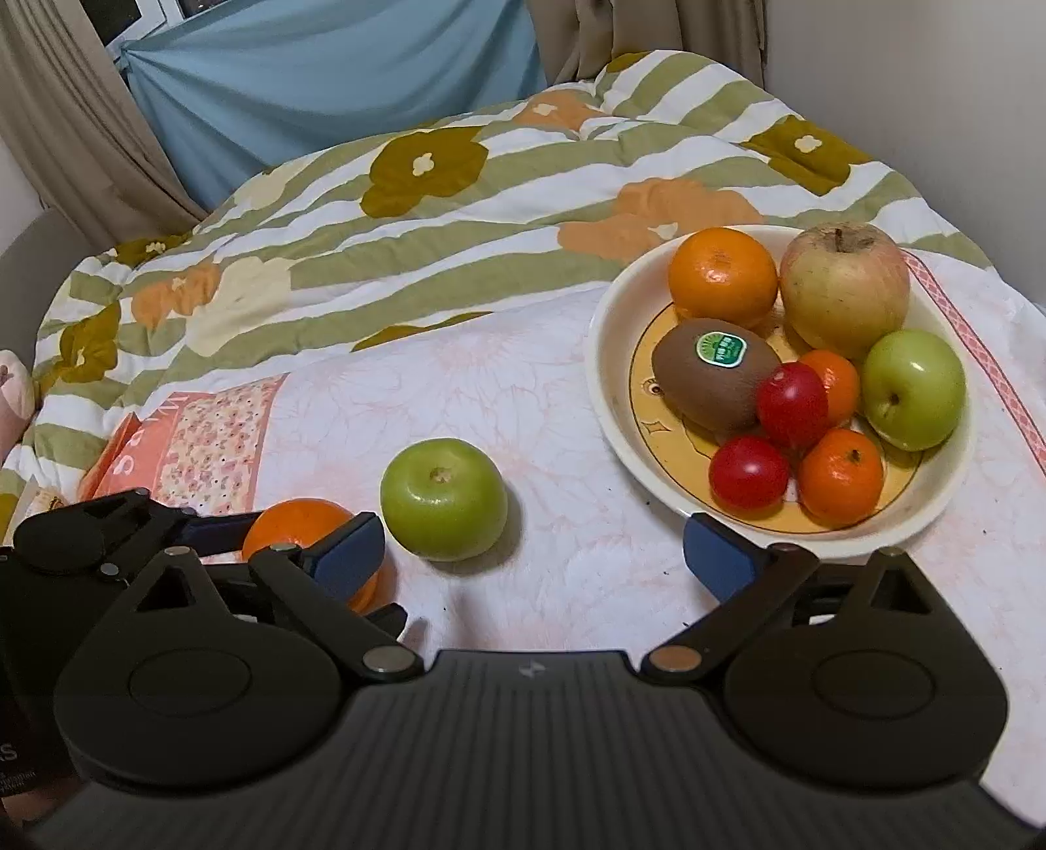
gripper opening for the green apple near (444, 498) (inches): 2
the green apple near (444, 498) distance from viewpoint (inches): 7
